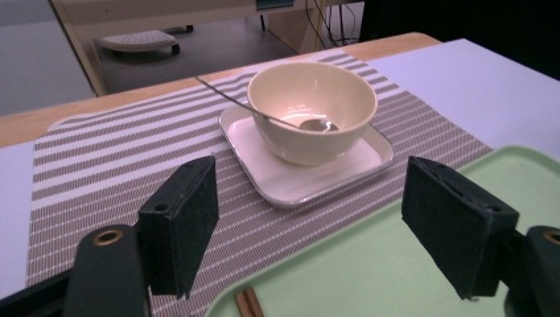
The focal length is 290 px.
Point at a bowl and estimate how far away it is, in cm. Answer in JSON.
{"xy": [300, 90], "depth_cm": 31.4}
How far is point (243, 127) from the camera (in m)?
0.328
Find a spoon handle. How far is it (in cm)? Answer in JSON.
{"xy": [251, 108], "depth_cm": 24.7}
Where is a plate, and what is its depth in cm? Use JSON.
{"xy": [288, 184], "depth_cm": 27.1}
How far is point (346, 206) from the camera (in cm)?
25.9
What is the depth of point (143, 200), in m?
0.253
